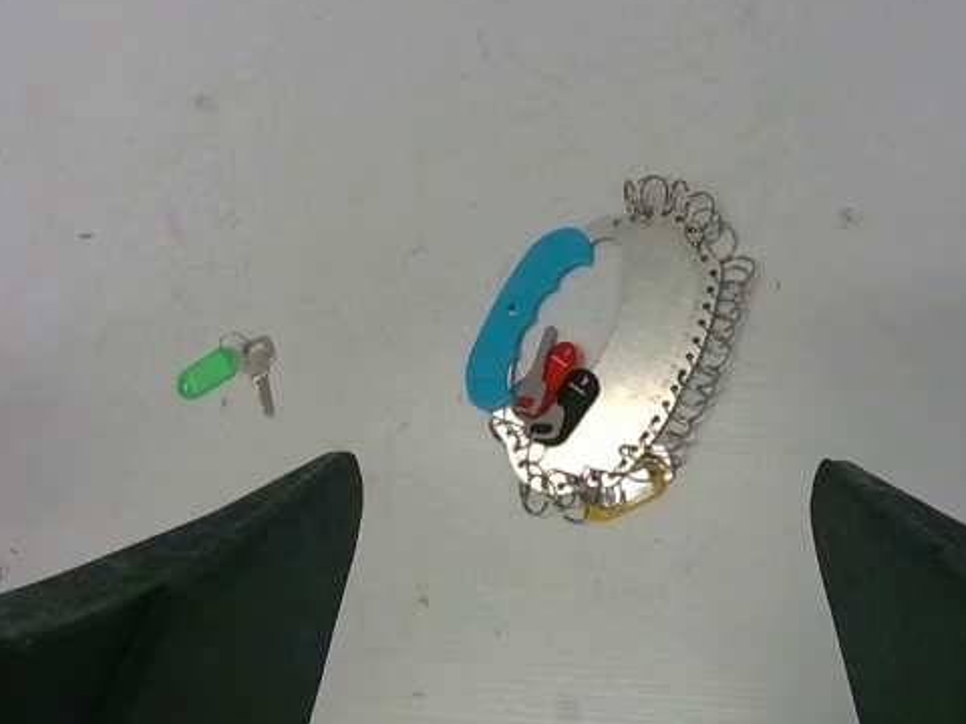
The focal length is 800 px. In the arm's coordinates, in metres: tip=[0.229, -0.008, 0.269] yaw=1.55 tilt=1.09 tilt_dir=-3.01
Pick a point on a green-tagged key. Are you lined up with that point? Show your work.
Green-tagged key: pixel (214, 369)
Where the gripper would land if lowered vertically: (740, 511)
Offset right in the image ≈ -0.335 m
Offset up in the image ≈ 0.091 m
Image right, in the arm's axes = (cos(yaw), sin(yaw)) = (cos(1.55), sin(1.55)) = (0.021, 1.000)
Image up, in the arm's axes = (-sin(yaw), cos(yaw)) = (-1.000, 0.021)
Move = offset right * image right + offset up * image up = -0.335 * (0.021, 1.000) + 0.091 * (-1.000, 0.021) = (-0.098, -0.333) m
Target = tip + move = (0.229, -0.008) + (-0.098, -0.333) = (0.131, -0.341) m
Length of the move = sqrt((-0.098)^2 + (-0.333)^2) = 0.347 m
Lined up (within 0.02 m)? 0.347 >= 0.02, so no
